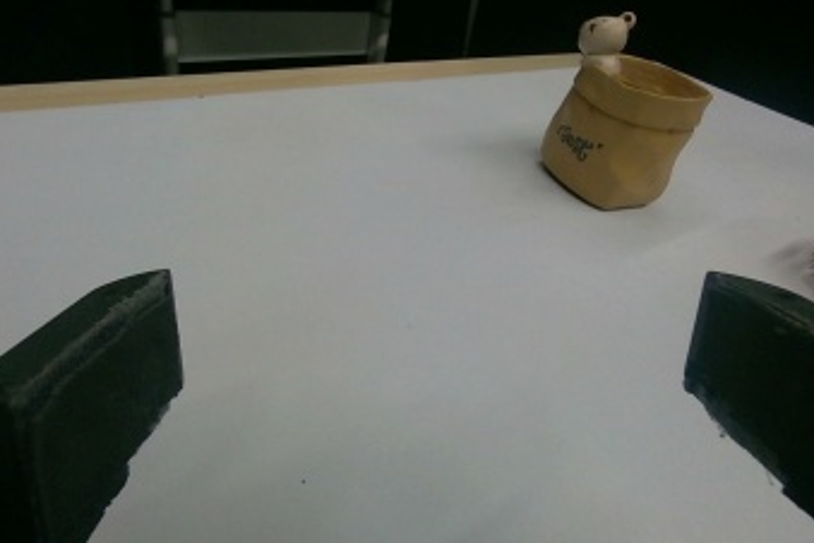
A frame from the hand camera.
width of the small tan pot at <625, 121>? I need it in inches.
2.9in
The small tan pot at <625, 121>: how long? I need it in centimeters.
10.4cm
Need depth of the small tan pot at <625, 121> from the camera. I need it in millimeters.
300mm
